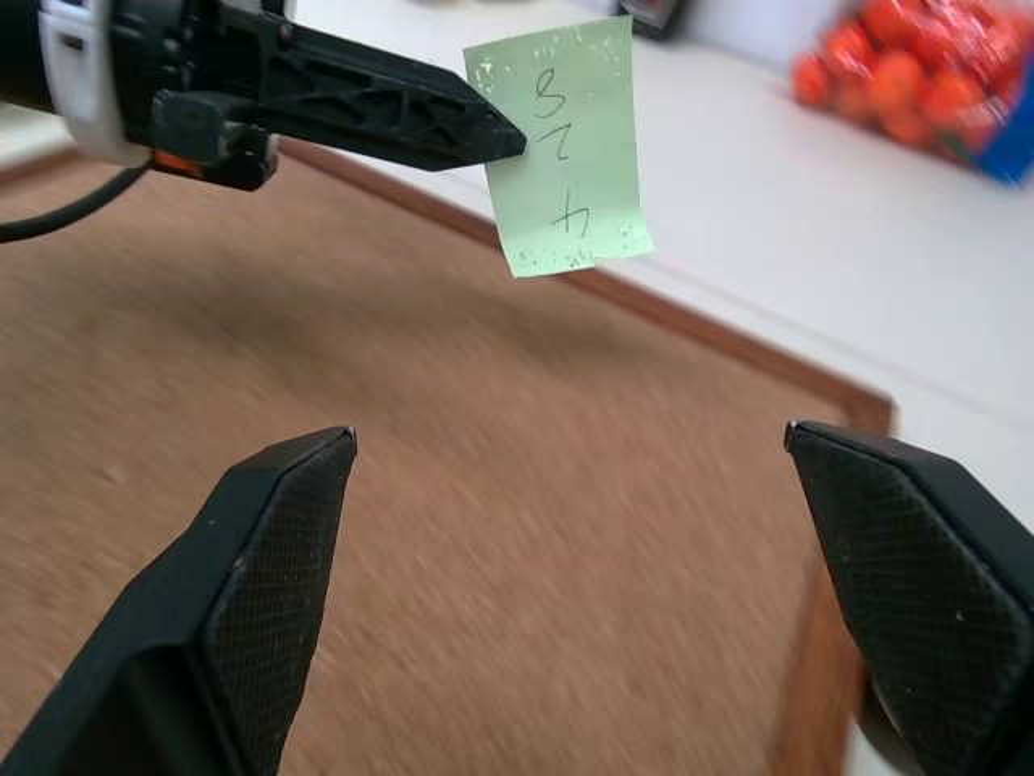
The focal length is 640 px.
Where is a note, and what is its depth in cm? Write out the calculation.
Location: (564, 144)
Opposite edges: (545, 31), (588, 268)
Size in pixels = sqrt((588 - 545)^2 + (268 - 31)^2) = 241 px
Physical size: about 7.8 cm
Depth = focal length * physical size / size in pixels = 640 * 7.8 / 241 = 20.7 cm
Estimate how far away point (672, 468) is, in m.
0.237
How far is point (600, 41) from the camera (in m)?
0.198
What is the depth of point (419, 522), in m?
0.207
